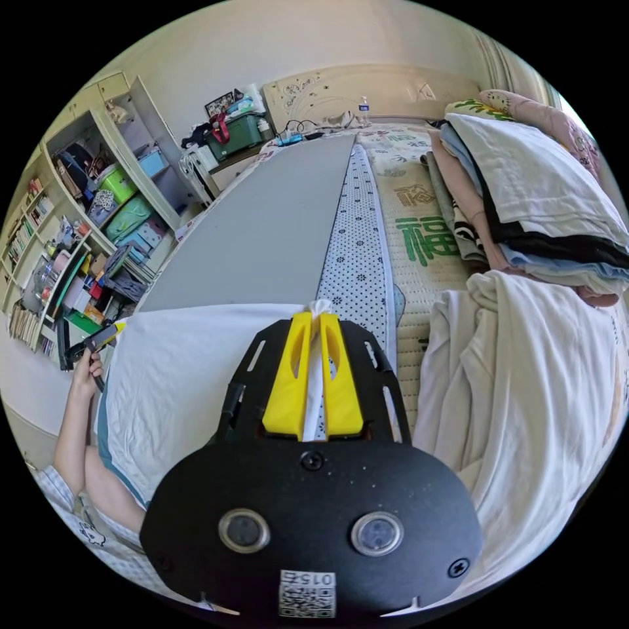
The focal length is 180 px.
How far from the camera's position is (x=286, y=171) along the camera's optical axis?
65.4cm

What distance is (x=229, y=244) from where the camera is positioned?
0.414m

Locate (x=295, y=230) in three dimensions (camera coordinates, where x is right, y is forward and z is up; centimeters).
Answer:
(-4.7, 37.2, 19.1)

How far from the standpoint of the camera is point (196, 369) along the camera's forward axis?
0.812 feet

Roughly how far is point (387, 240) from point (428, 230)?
0.097 meters

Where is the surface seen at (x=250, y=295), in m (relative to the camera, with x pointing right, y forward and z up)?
(-0.112, 0.299, 0.040)

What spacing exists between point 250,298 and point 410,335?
24.9 cm

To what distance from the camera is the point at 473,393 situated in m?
0.127

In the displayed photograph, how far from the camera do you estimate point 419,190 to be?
37.6 centimetres

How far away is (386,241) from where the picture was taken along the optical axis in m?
0.309

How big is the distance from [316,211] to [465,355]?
41.6 cm

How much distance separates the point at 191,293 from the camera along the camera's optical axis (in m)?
0.352

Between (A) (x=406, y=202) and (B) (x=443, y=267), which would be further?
(A) (x=406, y=202)

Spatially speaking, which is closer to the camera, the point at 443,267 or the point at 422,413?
the point at 422,413

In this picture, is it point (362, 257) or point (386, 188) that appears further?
point (386, 188)

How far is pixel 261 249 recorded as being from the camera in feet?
1.200

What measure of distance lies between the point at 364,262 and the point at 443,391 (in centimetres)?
22.0

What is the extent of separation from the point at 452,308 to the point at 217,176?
2.385 meters

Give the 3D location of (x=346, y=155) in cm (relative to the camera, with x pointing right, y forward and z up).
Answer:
(13.3, 62.2, 72.4)

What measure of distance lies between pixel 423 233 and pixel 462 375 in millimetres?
278

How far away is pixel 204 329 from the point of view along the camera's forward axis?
282mm

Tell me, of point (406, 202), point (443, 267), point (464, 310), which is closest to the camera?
point (464, 310)

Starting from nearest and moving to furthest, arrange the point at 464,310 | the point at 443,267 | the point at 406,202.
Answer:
1. the point at 464,310
2. the point at 443,267
3. the point at 406,202
